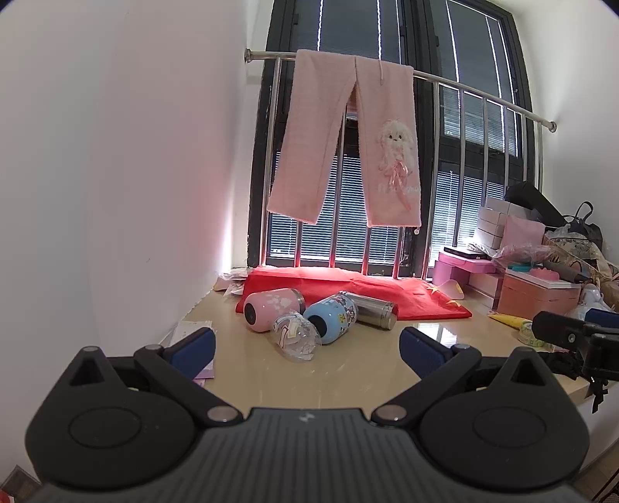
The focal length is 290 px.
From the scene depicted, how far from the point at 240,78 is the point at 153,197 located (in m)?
0.733

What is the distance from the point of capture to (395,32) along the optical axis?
103.0 centimetres

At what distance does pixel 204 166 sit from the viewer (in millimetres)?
695

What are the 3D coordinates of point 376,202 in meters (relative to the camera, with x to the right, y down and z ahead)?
(0.239, -0.200, 0.975)

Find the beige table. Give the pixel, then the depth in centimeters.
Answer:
(347, 371), 45.3 centimeters

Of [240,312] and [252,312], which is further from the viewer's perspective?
[240,312]

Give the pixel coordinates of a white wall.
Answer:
(116, 193)

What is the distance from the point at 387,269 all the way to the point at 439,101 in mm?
796

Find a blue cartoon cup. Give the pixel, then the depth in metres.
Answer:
(331, 318), 0.524 metres

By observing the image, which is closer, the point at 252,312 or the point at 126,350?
the point at 126,350

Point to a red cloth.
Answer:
(360, 290)

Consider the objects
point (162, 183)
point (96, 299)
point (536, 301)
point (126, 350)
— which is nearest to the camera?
point (96, 299)

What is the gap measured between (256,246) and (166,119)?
739 millimetres

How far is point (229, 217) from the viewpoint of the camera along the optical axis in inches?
41.23

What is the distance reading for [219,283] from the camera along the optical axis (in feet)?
2.880

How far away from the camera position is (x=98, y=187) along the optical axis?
0.273m

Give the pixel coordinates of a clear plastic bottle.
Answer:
[296, 335]

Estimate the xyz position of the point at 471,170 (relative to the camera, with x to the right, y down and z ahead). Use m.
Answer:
(0.723, -0.395, 1.085)

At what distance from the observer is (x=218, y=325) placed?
0.594m

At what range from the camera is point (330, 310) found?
535mm

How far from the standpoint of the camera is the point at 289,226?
3.732 ft

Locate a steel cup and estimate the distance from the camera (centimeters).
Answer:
[373,310], 63.3 centimeters

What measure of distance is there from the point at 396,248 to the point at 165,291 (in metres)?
0.857
